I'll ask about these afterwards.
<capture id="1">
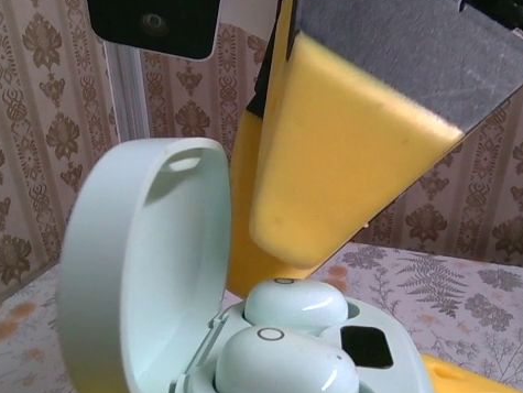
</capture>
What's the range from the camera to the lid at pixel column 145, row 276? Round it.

7 cm

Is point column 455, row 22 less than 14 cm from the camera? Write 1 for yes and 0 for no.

1

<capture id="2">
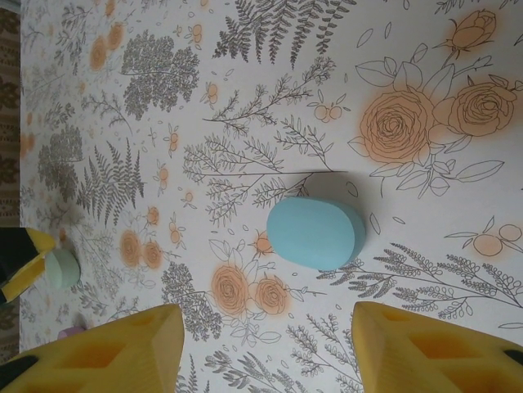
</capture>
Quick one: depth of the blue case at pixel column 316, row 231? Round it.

18 cm

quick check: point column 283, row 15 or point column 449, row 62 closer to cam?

point column 449, row 62

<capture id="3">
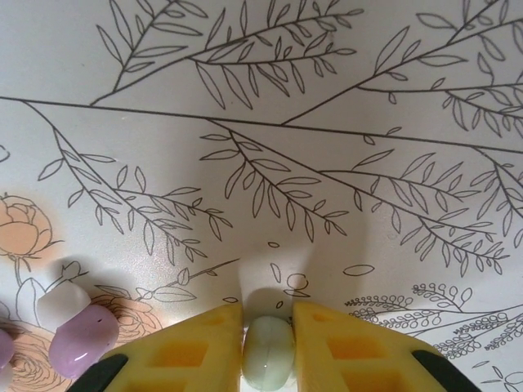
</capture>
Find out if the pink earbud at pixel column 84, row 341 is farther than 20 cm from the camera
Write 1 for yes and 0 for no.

0

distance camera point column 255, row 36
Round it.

6 cm

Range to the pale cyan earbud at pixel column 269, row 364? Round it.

8 cm

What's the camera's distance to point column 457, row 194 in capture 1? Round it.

67 cm

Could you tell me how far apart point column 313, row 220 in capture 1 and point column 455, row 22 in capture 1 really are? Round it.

5 cm

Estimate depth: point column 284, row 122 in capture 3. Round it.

7 cm

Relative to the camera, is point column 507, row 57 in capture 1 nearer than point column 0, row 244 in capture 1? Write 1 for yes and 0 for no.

1

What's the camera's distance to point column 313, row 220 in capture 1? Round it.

8 cm

